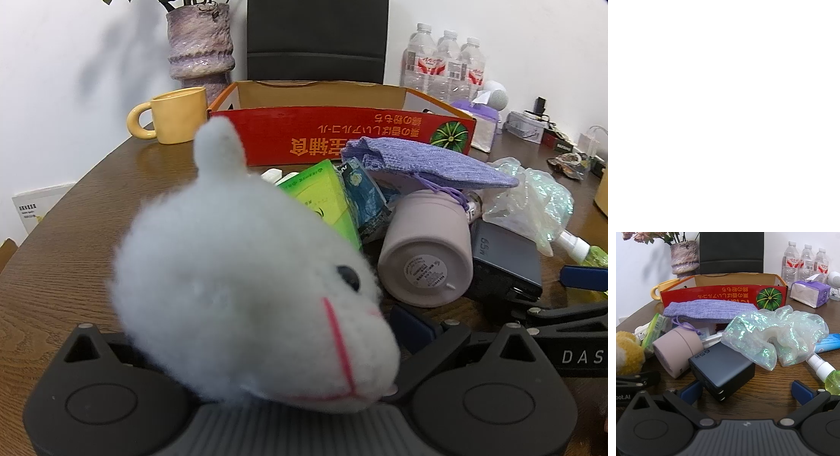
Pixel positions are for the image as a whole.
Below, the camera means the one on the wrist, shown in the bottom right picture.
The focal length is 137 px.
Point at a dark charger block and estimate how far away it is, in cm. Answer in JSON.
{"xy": [722, 373], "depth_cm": 13.0}
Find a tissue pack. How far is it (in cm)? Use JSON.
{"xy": [810, 294], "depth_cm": 35.7}
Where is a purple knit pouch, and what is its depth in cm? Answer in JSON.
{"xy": [711, 310], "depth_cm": 18.1}
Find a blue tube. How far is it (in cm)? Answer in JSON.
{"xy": [834, 342], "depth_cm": 20.0}
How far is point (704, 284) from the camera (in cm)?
48.0
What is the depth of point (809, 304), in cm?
37.6
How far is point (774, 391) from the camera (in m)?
0.150
